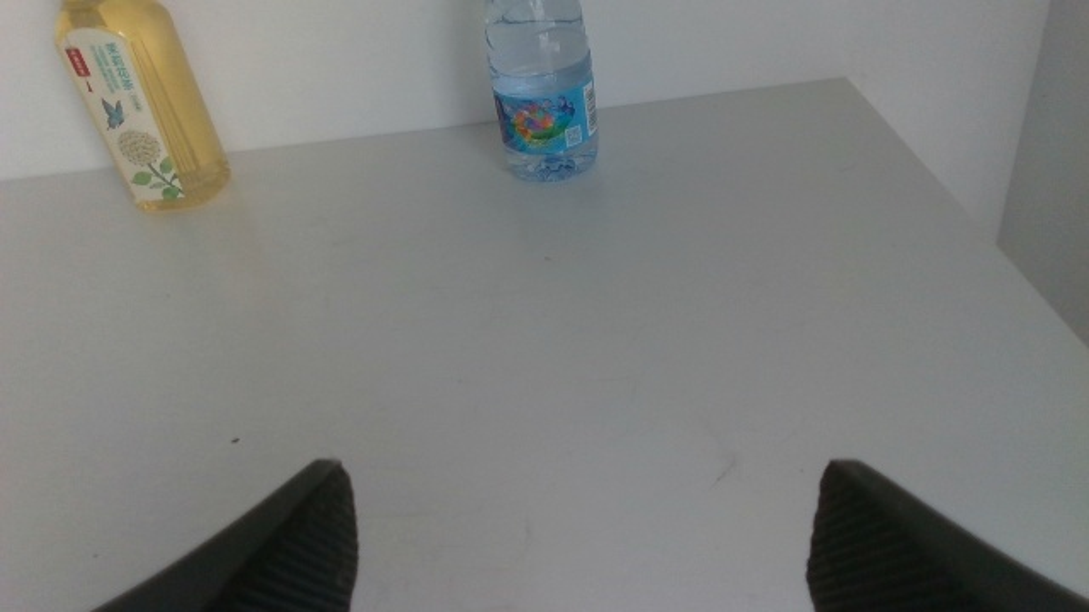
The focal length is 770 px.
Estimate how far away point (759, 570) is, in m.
0.26
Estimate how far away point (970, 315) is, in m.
0.36
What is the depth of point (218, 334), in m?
0.42
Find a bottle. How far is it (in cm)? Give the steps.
Location: (119, 45)
Endpoints: (92, 117), (193, 77)
Span in pixels = √((193 - 92)² + (117 - 77)²) = 109 px
Physical span ≈ 7.1 cm
Distance = focal length × physical span / span in pixels = 770 × 7.1 / 109 = 50.2 cm
